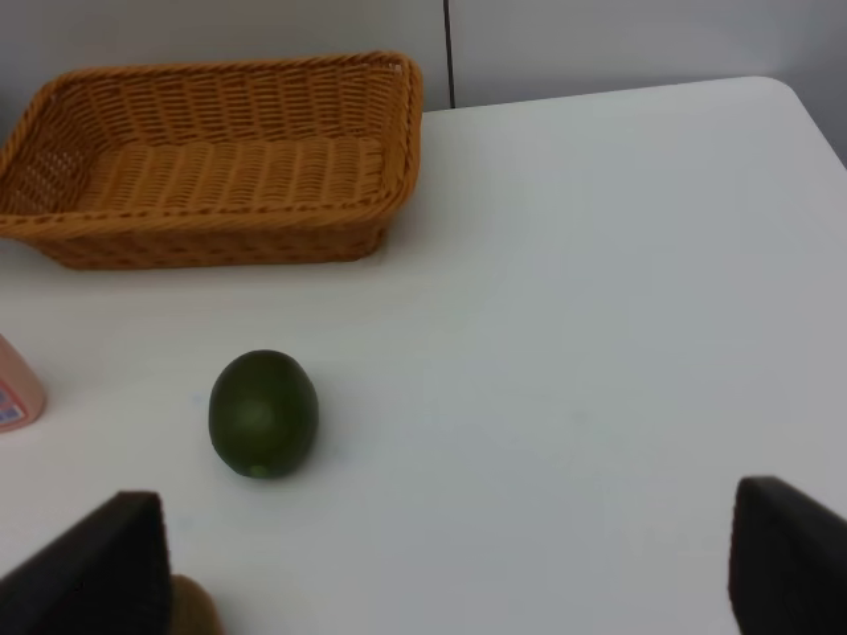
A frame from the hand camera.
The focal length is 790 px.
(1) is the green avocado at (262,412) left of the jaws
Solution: Yes.
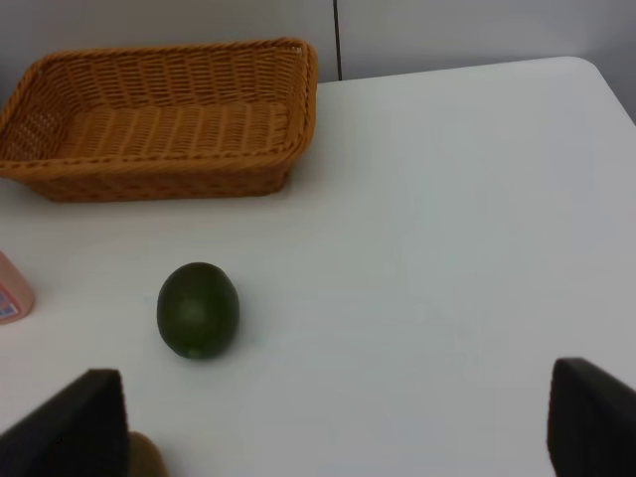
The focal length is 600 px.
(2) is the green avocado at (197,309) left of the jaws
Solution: Yes.
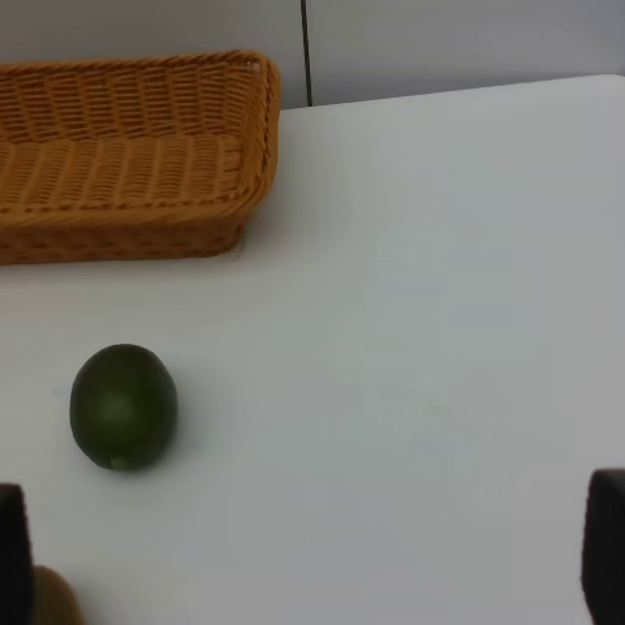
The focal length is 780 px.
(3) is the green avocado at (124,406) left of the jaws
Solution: Yes.
